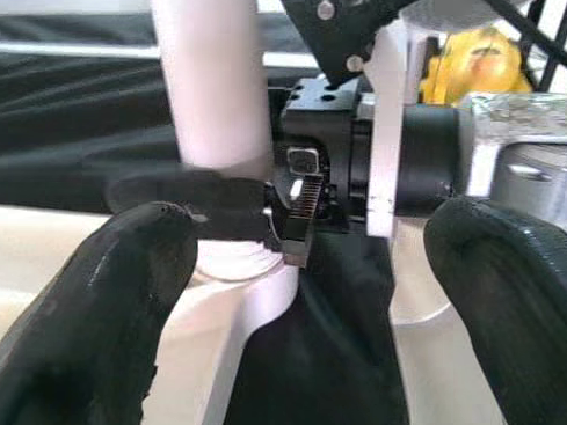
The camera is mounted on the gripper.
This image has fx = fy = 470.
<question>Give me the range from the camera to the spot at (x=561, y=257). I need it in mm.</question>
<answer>68</answer>
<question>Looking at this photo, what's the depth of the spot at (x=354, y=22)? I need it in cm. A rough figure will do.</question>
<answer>16</answer>
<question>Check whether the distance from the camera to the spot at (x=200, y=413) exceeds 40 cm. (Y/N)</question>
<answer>N</answer>
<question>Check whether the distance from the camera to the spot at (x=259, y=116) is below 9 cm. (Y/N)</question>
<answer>N</answer>
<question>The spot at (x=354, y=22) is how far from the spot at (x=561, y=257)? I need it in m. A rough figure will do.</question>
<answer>0.12</answer>
